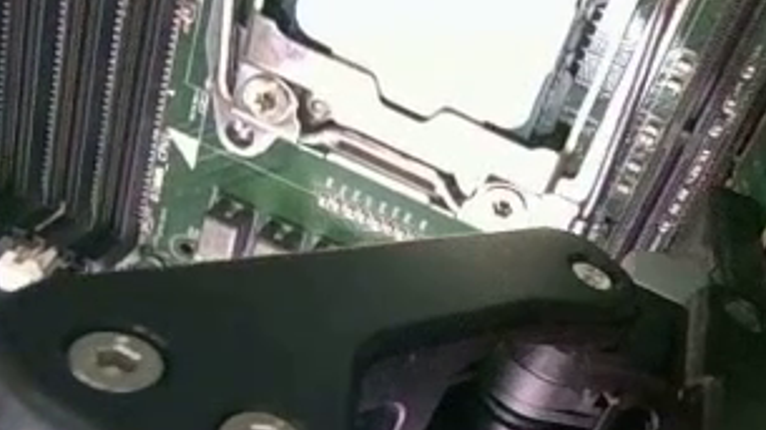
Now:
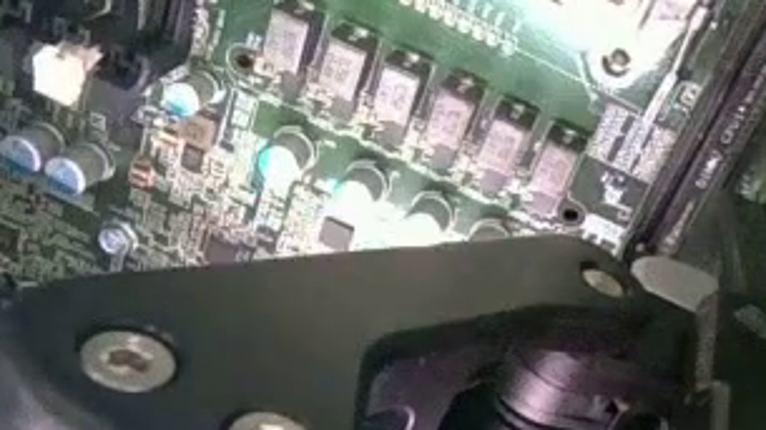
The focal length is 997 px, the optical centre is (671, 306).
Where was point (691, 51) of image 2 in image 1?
hidden
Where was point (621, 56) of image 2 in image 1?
hidden
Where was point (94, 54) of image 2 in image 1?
[49, 255]
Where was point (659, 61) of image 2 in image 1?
hidden
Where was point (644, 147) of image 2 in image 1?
hidden
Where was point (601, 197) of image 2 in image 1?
hidden
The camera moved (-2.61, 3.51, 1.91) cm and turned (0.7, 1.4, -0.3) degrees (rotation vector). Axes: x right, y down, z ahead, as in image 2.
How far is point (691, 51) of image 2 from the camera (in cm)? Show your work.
Match in image 1: hidden, so can't triangulate
Depth ≈ 17.1 cm
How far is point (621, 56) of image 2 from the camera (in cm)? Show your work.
Match in image 1: hidden, so can't triangulate
Depth ≈ 17.4 cm
